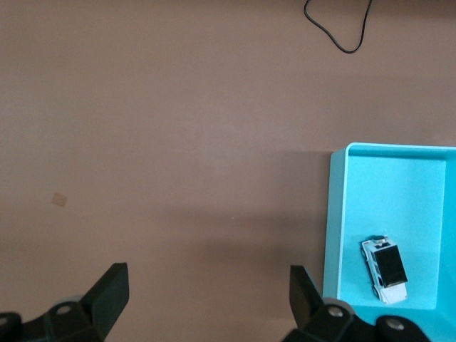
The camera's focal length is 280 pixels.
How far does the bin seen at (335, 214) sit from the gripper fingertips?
The gap is 37.6 centimetres.
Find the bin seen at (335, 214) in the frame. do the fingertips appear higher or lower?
In the frame, the fingertips appear lower than the bin seen at (335, 214).
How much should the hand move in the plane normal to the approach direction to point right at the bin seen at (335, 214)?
You'd move 19.9 centimetres to the right and 5.2 centimetres down.
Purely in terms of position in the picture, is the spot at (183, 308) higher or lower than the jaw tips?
The spot at (183, 308) is lower in the picture.
